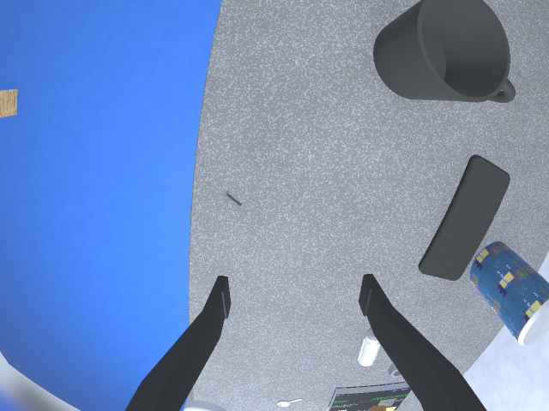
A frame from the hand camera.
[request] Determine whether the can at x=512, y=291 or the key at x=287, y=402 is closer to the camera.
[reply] the can
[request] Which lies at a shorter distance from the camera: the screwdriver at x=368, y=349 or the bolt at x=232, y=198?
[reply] the bolt
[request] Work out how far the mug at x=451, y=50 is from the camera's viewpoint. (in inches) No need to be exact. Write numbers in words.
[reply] seven inches
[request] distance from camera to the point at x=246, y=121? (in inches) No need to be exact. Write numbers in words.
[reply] nine inches
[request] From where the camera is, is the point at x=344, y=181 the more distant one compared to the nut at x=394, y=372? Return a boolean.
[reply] false
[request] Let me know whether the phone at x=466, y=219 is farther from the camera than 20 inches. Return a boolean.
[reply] false
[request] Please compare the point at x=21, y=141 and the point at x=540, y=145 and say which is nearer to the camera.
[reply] the point at x=540, y=145
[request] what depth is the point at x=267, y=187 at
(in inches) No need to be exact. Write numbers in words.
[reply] ten inches
